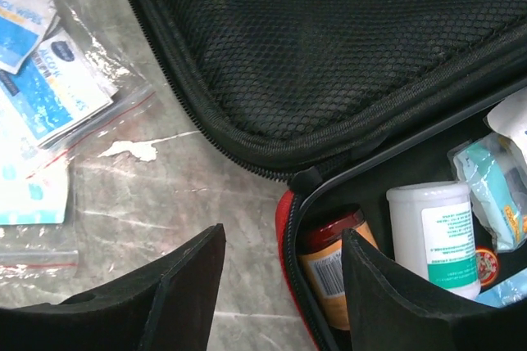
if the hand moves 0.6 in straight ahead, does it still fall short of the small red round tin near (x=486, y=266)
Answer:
Yes.
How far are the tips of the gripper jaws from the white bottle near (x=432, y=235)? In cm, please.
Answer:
About 8.9 cm.
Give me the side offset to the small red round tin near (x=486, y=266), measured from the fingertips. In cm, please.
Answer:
12.9 cm to the right.
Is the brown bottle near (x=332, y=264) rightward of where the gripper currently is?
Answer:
Yes.
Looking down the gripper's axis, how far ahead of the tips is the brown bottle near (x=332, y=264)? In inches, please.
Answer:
About 0.3 in.
